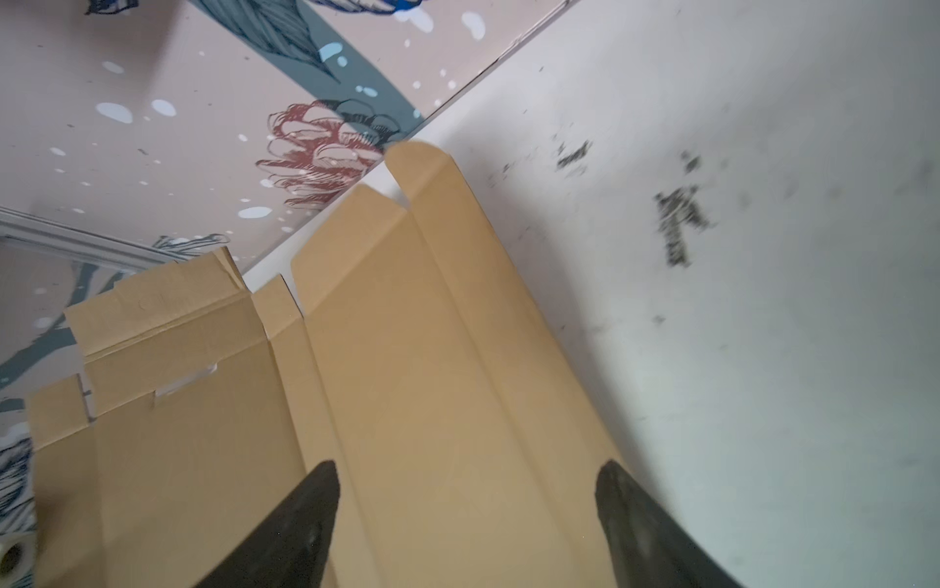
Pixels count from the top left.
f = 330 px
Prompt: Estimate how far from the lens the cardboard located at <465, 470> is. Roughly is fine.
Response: Estimated at 0.23 m.

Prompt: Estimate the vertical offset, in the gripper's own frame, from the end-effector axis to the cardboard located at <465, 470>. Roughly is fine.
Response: Shift 0.12 m down.

